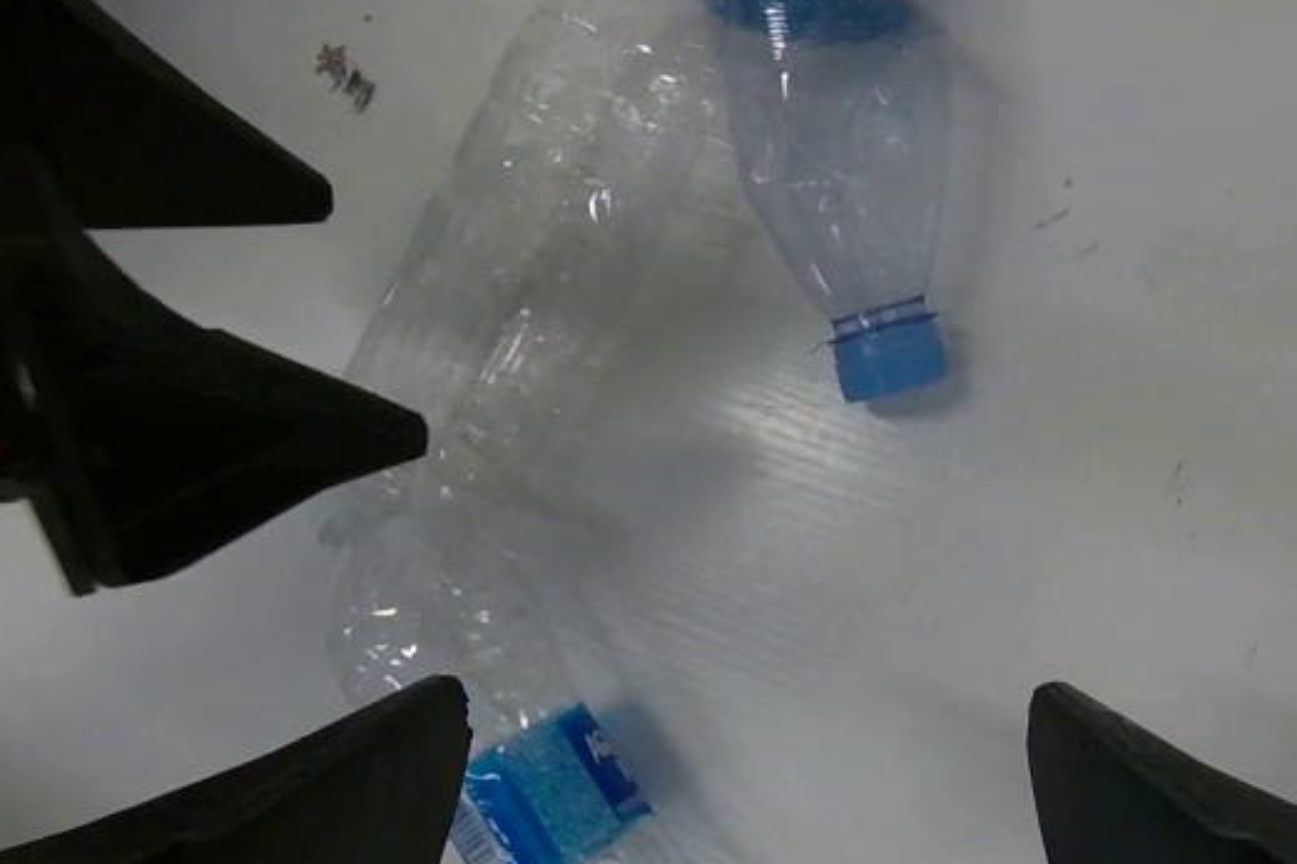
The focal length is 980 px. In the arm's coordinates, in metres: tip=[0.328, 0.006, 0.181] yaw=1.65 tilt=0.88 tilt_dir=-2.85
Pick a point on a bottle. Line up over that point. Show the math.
Bottle: at (840, 73)
Where the gripper would land: (896, 627)
Error right in the picture: about -0.015 m
Error up in the picture: about 0.167 m
Picture right, in the arm's axes = (cos(yaw), sin(yaw)) = (cos(1.65), sin(1.65)) = (-0.079, 0.997)
Picture up, in the arm's axes = (-sin(yaw), cos(yaw)) = (-0.997, -0.079)
Move = error right * picture right + error up * picture up = -0.015 * (-0.079, 0.997) + 0.167 * (-0.997, -0.079) = (-0.165, -0.028) m
Goal = tip + move = (0.328, 0.006) + (-0.165, -0.028) = (0.163, -0.022) m
Length of the move = sqrt((-0.165)^2 + (-0.028)^2) = 0.167 m
Lined up before the move (within 0.02 m)? 0.167 >= 0.02, so no
